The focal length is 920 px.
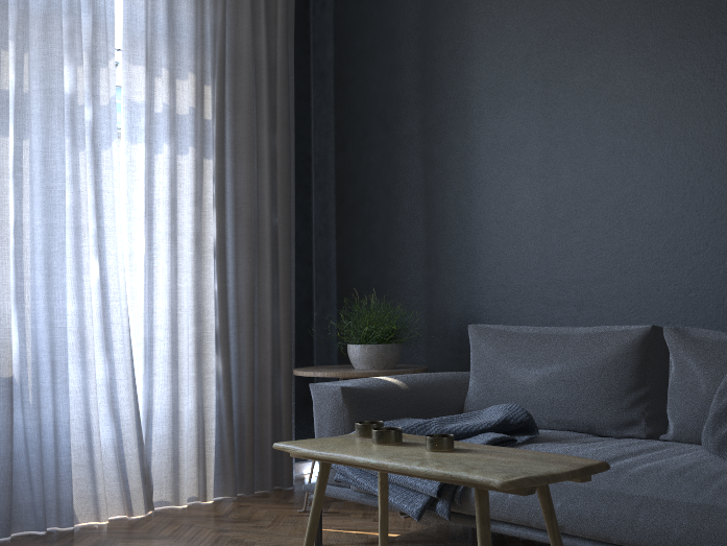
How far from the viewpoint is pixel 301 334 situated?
492cm

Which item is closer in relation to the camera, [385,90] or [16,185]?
[16,185]

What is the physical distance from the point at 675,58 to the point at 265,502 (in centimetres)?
258

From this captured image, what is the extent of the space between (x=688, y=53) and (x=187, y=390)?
2.56 meters

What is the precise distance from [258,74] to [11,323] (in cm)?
168

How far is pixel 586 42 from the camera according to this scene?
12.0ft

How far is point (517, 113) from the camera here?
12.9ft

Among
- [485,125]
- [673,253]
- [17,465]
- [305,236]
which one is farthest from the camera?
[305,236]

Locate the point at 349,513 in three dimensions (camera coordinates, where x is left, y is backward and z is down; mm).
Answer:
(56, -3975, 1022)

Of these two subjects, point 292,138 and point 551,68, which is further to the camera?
point 292,138

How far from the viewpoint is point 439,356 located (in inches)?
168

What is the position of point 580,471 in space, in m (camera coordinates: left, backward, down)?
(-0.42, -1.76, 0.38)

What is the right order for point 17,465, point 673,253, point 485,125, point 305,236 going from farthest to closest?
point 305,236, point 485,125, point 17,465, point 673,253

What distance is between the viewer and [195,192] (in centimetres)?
434

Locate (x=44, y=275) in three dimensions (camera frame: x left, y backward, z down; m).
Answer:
(1.31, -3.86, 0.01)

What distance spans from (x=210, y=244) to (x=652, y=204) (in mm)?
2017

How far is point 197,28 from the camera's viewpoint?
4374 mm

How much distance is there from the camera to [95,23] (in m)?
4.01

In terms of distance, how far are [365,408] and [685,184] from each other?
1.43 metres

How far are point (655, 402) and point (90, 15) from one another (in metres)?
2.83

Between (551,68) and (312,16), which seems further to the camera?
(312,16)

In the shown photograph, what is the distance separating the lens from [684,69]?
131 inches

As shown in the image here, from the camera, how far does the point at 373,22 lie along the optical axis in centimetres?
465
